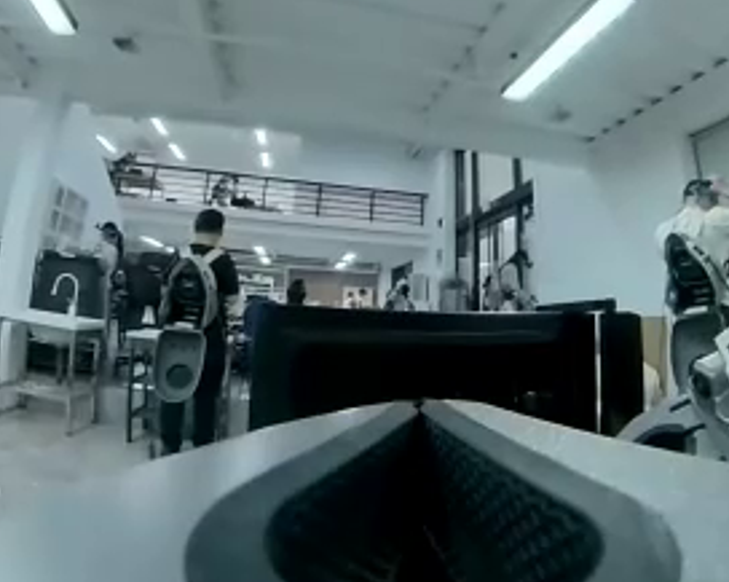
depth of the spot at (424, 352)
0.41 m
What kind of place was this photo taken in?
It looks like a large indoor workspace with white walls, ceiling lights and a railed upper level.
the depth at pixel (277, 248)?
5.60 m
Distance from the spot at (424, 352) to pixel (580, 183)?
4.61 m
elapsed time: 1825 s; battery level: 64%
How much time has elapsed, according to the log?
The elapsed time is 1825 seconds.
From the camera, how far is pixel (580, 183)?
4.13 m
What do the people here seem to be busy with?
Working with wearable backpack equipment, though the exact task isn't clear.
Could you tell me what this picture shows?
Past a dark gripper at the bottom edge, there is a big black object in a bright room, with people wearing backpack-like gear on the left and right and a railed balcony behind.
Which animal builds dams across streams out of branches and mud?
Beavers build dams across streams using branches and mud.
